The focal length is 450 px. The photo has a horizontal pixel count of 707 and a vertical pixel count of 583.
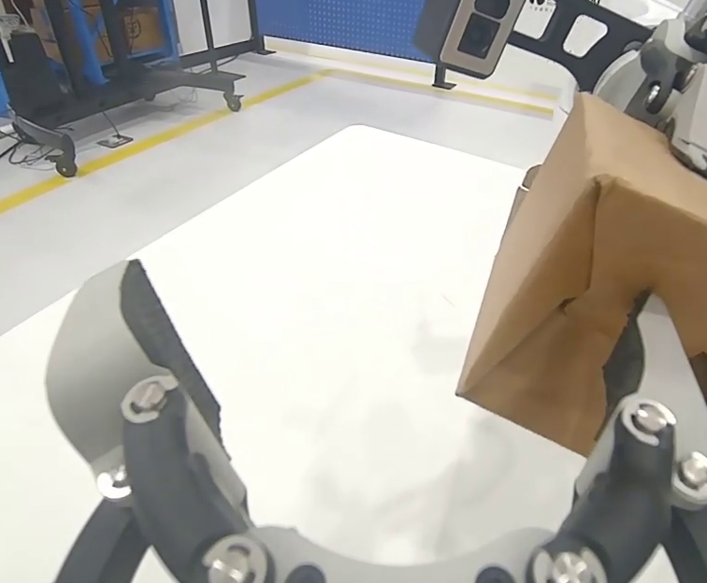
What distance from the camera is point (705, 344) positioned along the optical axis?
0.101m

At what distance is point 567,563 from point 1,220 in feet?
6.703

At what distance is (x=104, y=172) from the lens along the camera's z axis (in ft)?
6.324

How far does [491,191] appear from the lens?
23.30 inches

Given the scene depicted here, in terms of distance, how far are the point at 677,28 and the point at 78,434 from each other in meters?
0.231

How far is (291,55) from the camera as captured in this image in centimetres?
354.8

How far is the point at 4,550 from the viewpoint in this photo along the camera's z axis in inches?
9.94

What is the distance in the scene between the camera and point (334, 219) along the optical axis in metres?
0.522

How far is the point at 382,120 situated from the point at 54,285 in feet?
5.899

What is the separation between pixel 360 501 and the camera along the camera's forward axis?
0.278 metres

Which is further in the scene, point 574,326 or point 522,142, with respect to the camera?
point 522,142

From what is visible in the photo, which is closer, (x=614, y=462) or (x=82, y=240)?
(x=614, y=462)

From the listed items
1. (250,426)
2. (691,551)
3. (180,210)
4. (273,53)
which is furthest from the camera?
(273,53)

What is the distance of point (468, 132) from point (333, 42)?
147.7 centimetres

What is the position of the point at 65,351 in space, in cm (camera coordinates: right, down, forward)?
(-5.3, 1.1, 8.7)

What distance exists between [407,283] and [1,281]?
1.439m

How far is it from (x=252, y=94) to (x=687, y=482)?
3.030 m

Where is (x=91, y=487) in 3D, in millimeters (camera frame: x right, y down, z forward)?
(-156, 117, 282)

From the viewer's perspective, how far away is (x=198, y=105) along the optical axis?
2582mm

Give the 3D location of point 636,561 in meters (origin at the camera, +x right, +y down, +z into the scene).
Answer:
(0.040, 0.039, 0.059)

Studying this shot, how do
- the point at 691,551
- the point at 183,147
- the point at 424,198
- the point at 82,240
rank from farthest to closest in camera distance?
the point at 183,147
the point at 82,240
the point at 424,198
the point at 691,551

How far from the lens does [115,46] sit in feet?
7.543

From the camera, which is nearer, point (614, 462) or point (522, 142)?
point (614, 462)
